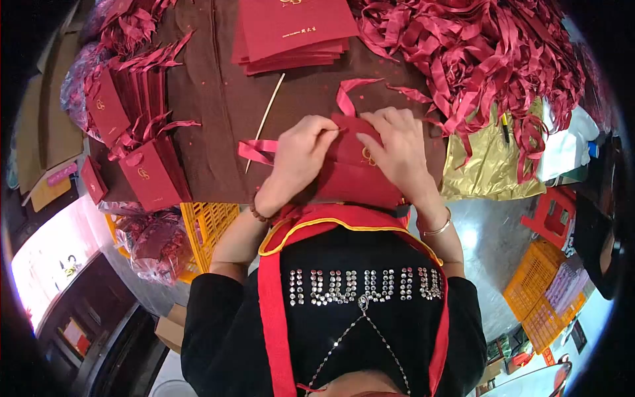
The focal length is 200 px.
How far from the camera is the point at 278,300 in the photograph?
15.8cm

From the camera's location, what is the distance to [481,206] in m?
0.925

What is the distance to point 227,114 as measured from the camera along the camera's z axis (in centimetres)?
30.1

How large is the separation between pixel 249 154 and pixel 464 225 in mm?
1240

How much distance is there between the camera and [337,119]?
0.288 m

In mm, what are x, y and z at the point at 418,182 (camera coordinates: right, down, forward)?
(127, -23, 234)

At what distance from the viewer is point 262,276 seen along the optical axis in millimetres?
178

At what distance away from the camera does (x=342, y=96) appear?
10.86 inches

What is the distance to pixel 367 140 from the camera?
0.885 ft

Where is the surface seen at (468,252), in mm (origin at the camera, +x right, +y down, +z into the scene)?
(1074, 367, 1120)

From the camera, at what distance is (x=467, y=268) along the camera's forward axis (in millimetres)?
1170

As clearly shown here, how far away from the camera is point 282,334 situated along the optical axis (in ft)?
0.458

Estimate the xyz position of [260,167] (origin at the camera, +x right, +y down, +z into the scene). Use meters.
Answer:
(-0.098, -0.057, 0.336)

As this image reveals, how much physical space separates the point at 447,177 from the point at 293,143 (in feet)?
0.990

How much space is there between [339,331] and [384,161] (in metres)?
0.205
